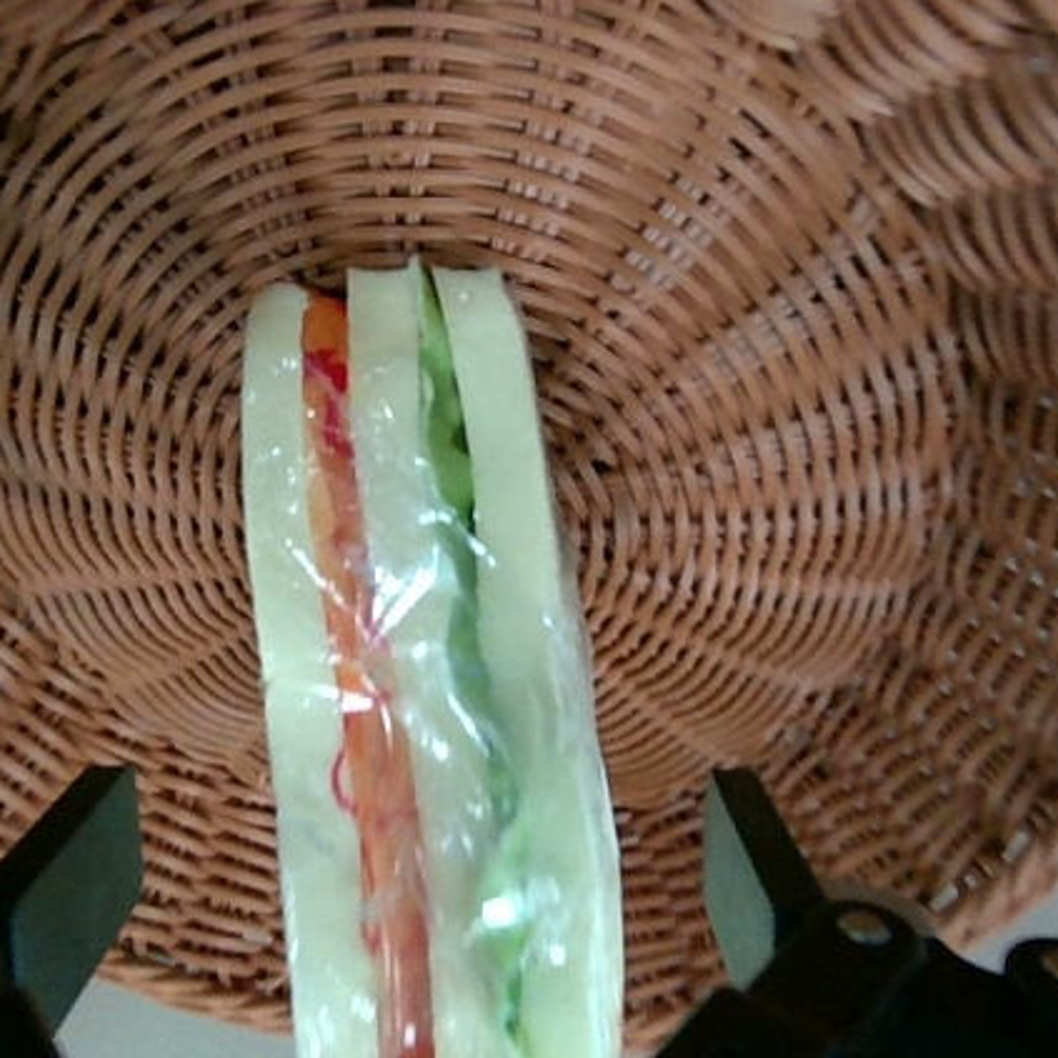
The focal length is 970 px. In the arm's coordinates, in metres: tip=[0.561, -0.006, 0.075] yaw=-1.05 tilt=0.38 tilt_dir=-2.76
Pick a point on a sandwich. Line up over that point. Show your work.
Sandwich: pixel (418, 706)
Spot straight below the gripper: (430, 781)
Offset right in the picture ≈ 0.000 m
Offset up in the picture ≈ 0.022 m
Picture right, in the arm's axes = (cos(yaw), sin(yaw)) = (cos(-1.05), sin(-1.05)) = (0.498, -0.867)
Picture up, in the arm's axes = (-sin(yaw), cos(yaw)) = (0.867, 0.498)
Move = offset right × picture right + offset up × picture up = 0.000 × (0.498, -0.867) + 0.022 × (0.867, 0.498) = (0.019, 0.011) m
Goal = tip + move = (0.561, -0.006) + (0.019, 0.011) = (0.580, 0.005) m
Distance to move = √(0.019² + 0.011²) = 0.022 m
Lined up already (within 0.02 m)? 0.022 ≥ 0.02, so no
